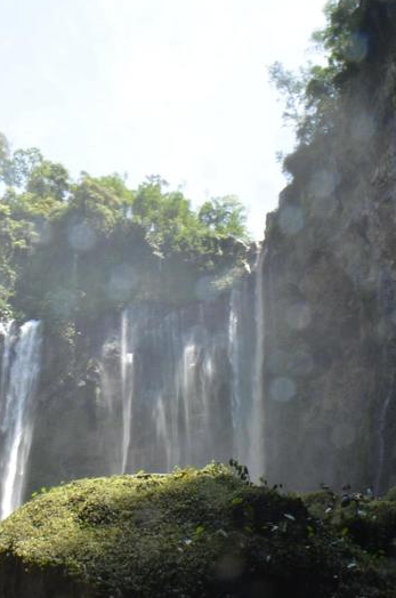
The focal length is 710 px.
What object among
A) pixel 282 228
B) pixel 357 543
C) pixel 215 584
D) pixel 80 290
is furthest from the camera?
pixel 80 290

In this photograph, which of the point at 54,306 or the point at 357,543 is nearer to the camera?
the point at 357,543

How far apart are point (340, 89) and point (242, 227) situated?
1365cm

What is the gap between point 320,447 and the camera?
67.0 ft

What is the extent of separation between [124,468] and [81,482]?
1566cm

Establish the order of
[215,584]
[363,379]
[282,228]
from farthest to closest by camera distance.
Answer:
[282,228] → [363,379] → [215,584]

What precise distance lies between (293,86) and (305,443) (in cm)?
1655

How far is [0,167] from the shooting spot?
1382 inches

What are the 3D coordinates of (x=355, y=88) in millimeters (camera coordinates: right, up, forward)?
(4133, 5473, 19572)

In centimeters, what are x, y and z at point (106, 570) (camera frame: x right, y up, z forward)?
(-81, -241, 606)

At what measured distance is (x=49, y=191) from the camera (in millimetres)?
35146

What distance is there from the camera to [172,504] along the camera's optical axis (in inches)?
275

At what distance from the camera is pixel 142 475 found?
808cm

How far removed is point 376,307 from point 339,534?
1266cm

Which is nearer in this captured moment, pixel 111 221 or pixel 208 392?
pixel 208 392

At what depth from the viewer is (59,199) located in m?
35.4

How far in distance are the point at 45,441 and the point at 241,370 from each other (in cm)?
718

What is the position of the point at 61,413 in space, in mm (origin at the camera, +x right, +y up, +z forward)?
(-4763, -3987, 24241)

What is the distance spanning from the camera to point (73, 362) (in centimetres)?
2541

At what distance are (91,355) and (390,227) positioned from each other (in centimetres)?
1226

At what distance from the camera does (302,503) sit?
6.89m

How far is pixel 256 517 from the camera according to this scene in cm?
658

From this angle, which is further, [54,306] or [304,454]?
[54,306]
